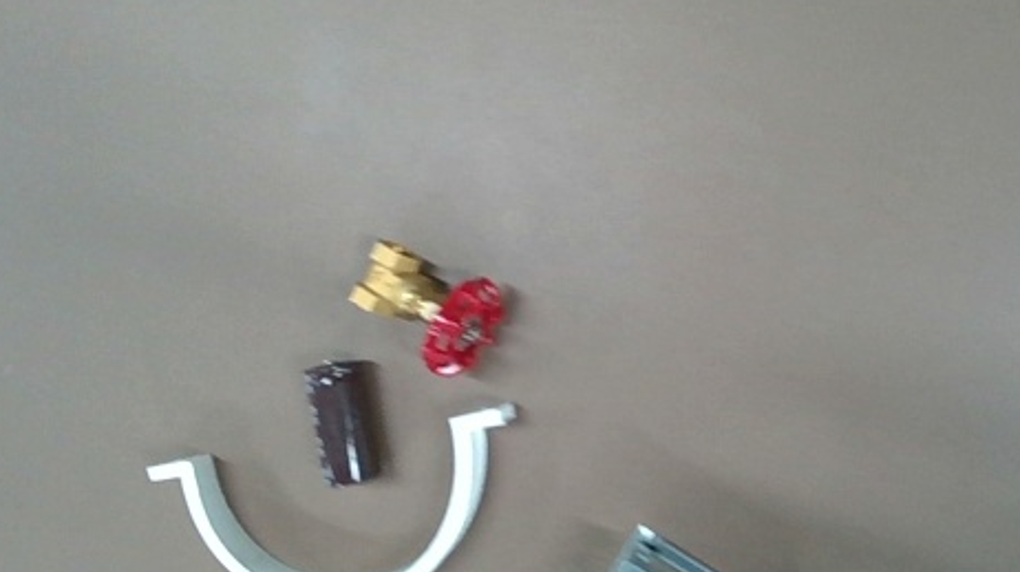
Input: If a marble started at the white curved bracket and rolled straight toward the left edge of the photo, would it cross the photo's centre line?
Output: No.
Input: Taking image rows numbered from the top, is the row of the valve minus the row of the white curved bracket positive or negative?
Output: Negative.
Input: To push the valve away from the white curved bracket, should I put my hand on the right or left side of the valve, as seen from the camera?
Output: Left.
